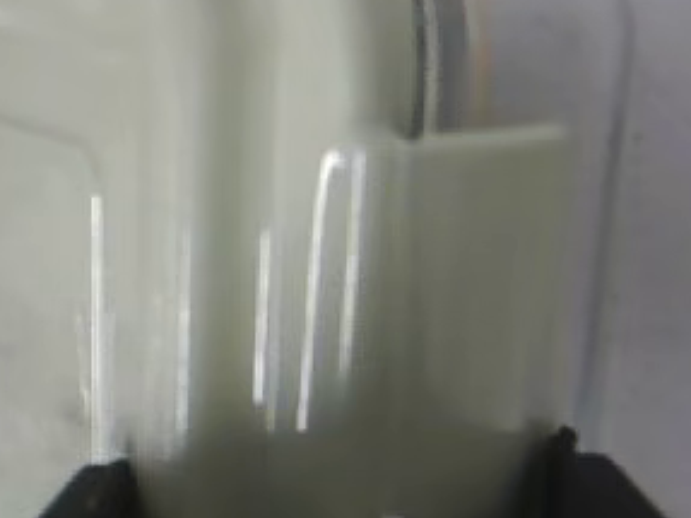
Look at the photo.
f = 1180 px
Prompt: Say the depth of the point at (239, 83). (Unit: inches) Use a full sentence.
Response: Looking through the camera, the point at (239, 83) is about 4.2in away.

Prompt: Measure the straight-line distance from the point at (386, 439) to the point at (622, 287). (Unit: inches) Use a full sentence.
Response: The actual distance between the point at (386, 439) and the point at (622, 287) is close to 2.5in.

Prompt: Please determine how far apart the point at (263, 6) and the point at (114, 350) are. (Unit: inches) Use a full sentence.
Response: Going straight from the point at (263, 6) to the point at (114, 350) covers 1.5in.

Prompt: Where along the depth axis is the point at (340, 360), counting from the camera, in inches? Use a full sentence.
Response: The point at (340, 360) sits 4.0in from the camera.

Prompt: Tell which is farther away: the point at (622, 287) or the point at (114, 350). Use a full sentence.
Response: Between the point at (622, 287) and the point at (114, 350), the one lying at greater depth is the point at (622, 287).

